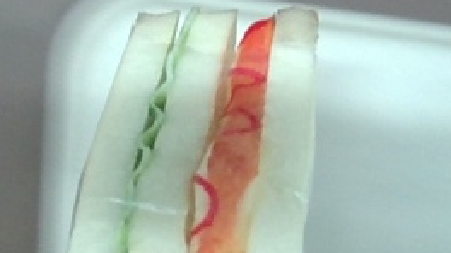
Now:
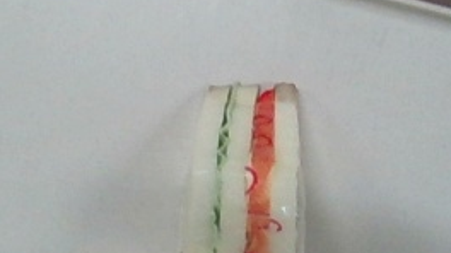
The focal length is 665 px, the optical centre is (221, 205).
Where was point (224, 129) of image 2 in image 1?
moved
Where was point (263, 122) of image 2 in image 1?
moved
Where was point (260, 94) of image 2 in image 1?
moved
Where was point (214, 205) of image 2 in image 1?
moved
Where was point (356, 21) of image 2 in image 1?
out of view
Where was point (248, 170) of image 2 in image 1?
moved
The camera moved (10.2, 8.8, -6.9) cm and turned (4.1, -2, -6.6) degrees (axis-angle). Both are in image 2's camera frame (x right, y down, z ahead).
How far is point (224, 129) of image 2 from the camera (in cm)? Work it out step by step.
Same point in image 1: it moved, so can't triangulate
Depth by eye ≈ 28.9 cm
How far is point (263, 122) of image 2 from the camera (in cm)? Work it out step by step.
Same point in image 1: it moved, so can't triangulate
Depth by eye ≈ 29.4 cm
